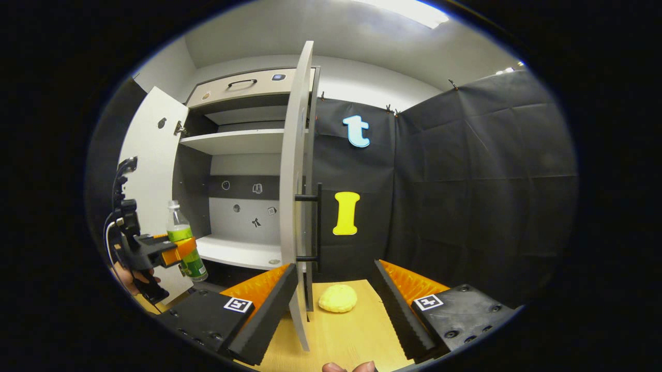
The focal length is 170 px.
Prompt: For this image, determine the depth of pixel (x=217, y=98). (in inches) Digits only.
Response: 15.6

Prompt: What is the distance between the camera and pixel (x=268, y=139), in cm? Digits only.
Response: 51.6

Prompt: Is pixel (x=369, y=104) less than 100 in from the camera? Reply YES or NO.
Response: YES

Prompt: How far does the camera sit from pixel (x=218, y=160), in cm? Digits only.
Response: 67.6

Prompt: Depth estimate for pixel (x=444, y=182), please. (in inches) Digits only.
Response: 30.7

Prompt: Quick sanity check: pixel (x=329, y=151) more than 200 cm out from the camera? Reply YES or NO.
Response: NO

